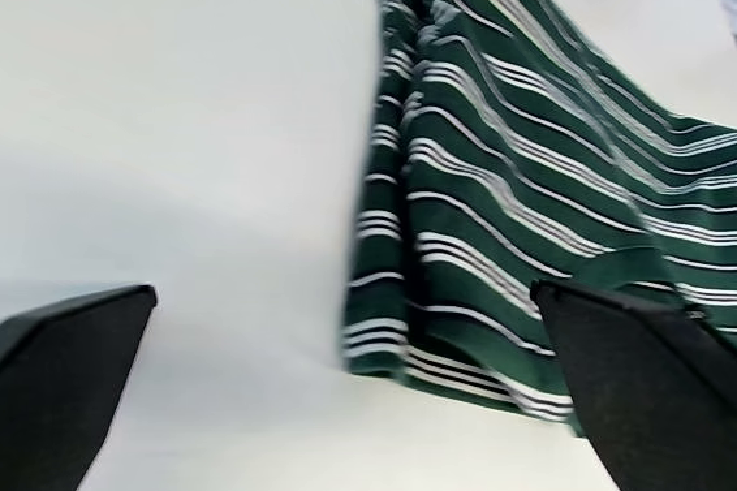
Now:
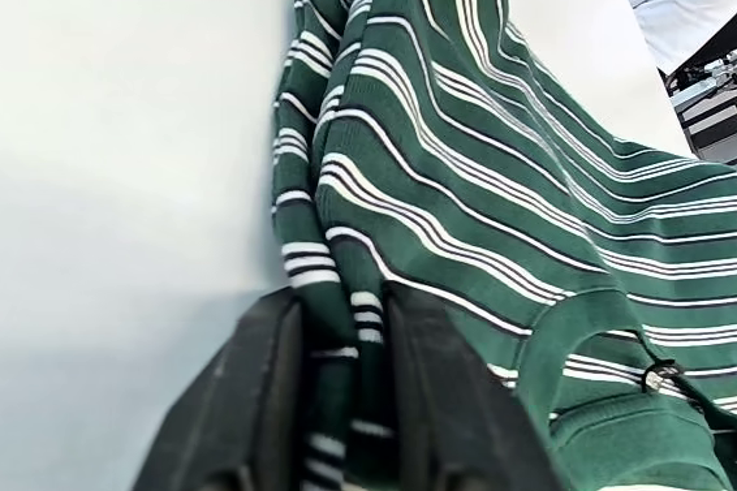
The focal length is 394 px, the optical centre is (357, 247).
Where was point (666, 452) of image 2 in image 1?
hidden
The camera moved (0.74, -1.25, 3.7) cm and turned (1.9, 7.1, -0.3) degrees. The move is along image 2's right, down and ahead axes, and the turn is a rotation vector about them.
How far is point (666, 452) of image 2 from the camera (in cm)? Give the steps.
Match in image 1: hidden, so can't triangulate
Depth by eye ≈ 13.4 cm
